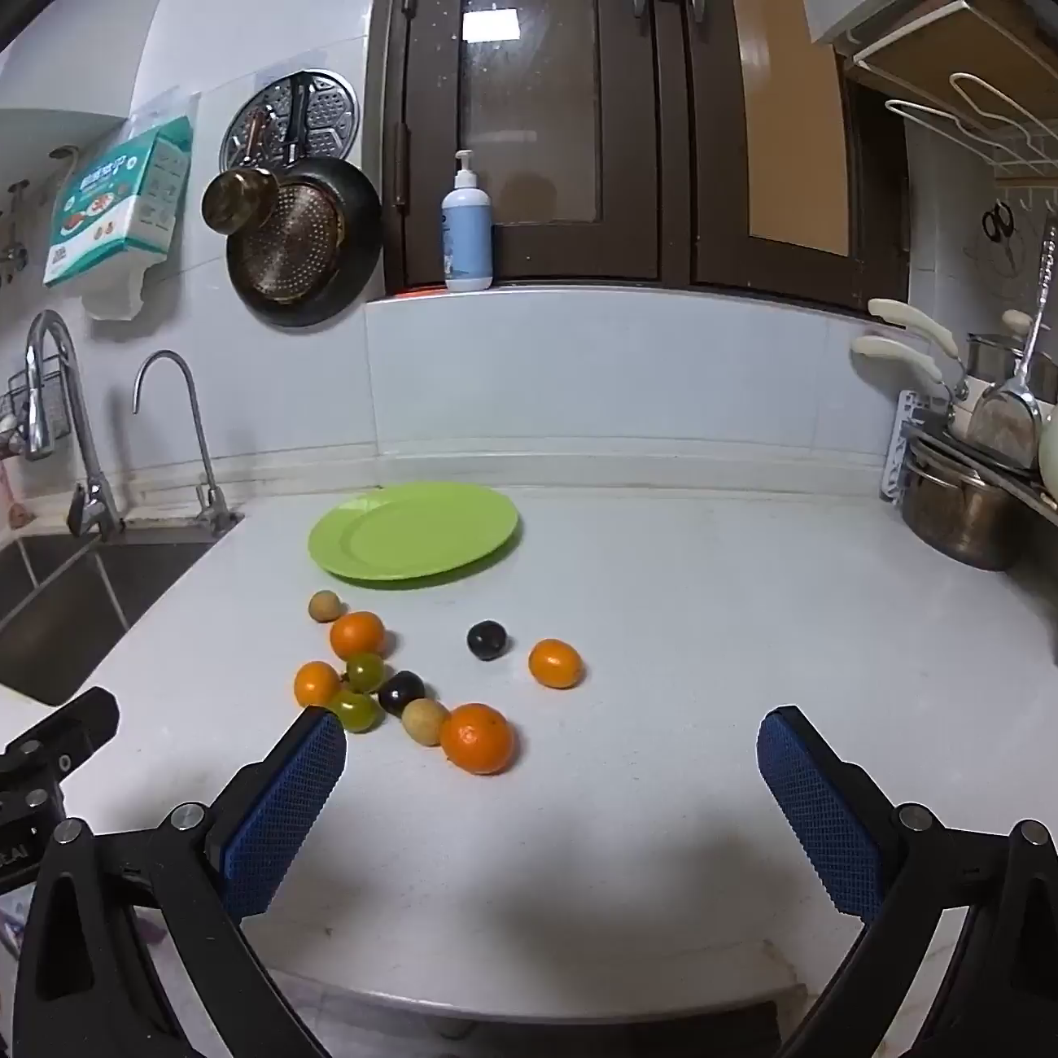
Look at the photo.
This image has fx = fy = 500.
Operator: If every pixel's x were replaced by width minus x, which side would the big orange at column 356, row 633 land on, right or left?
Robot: Right.
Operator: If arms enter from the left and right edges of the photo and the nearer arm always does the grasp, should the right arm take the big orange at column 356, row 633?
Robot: No.
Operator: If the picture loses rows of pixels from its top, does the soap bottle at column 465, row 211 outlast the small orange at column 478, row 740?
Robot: No.
